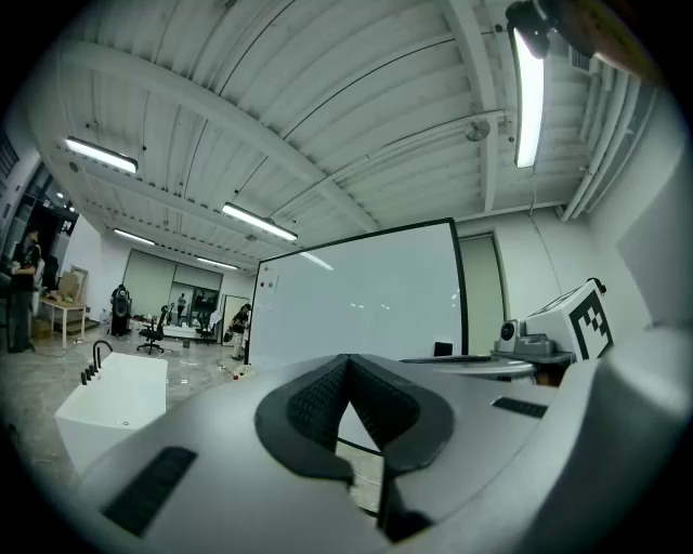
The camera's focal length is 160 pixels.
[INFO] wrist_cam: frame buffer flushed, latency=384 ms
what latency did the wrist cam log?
384 ms
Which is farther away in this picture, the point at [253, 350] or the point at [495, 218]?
Measured from the camera, the farther of the point at [253, 350] and the point at [495, 218] is the point at [495, 218].
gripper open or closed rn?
The dark jaws look closed at the tips, with a gap between them lower down.
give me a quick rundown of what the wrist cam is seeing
It's a wide fisheye view of a large indoor room with a pale ribbed ceiling and long strip lights. A big dark-framed board stands in the middle, with a white tub with black taps on the left and a black and white square marker on the right. Some people and an office chair are visible in the background on the left.
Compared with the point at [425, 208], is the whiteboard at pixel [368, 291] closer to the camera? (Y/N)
Y
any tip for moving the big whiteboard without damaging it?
Hold it by the frame
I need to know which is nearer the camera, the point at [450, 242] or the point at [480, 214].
Looking at the point at [450, 242] and the point at [480, 214], the camera sits closer to the point at [450, 242].
